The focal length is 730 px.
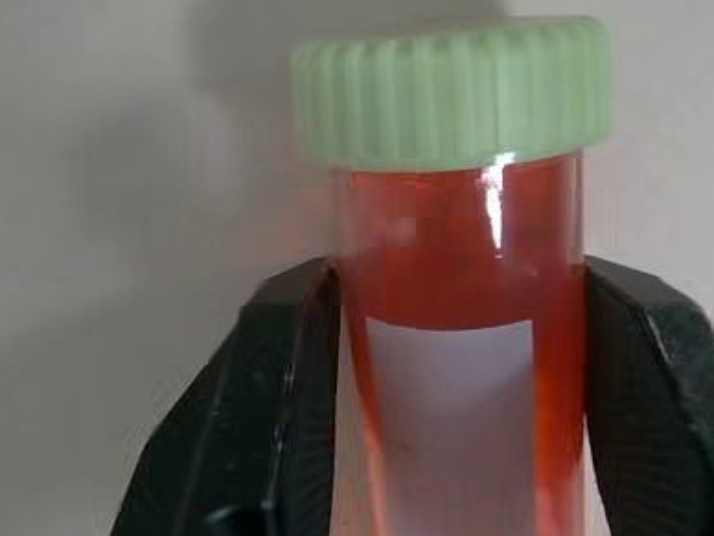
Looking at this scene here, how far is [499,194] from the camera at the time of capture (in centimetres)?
8.1

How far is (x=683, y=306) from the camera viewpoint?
3.03 inches

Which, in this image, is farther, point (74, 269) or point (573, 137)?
point (74, 269)

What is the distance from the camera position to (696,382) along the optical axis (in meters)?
0.068

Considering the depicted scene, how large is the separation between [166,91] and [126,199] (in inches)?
0.62

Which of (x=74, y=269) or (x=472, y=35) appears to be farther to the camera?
(x=74, y=269)

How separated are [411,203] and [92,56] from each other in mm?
46

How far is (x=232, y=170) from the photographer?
0.096m

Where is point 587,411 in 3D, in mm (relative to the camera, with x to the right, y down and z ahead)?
(30, 18, 94)

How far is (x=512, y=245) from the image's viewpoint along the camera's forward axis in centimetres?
8.2

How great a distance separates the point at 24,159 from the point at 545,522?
0.083 m

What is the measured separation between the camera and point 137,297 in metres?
0.102

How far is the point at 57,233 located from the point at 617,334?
0.074 meters

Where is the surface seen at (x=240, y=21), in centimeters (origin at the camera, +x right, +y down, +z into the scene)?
(-1.5, -3.1, 9.1)

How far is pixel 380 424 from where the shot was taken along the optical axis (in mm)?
97

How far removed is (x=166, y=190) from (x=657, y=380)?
0.211ft

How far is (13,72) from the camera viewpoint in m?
0.094

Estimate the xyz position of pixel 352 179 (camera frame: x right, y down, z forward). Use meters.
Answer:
(-0.001, -0.011, 0.088)

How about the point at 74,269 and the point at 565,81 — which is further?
the point at 74,269

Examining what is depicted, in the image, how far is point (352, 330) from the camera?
0.098m

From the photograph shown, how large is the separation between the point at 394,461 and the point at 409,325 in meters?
0.021
